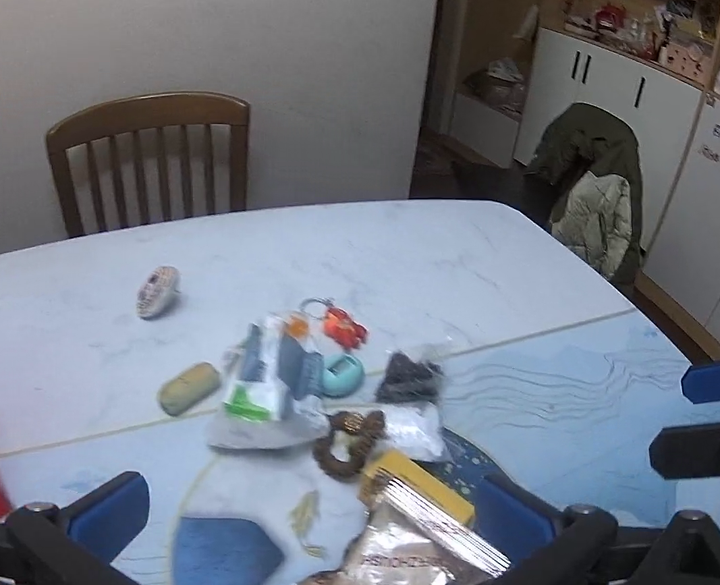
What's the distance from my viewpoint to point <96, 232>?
~1090 millimeters
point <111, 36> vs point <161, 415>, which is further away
point <111, 36>
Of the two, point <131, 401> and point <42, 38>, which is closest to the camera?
point <131, 401>
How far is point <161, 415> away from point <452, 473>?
~225 millimeters
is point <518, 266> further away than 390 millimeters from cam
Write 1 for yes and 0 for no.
1
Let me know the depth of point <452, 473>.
~348 millimeters
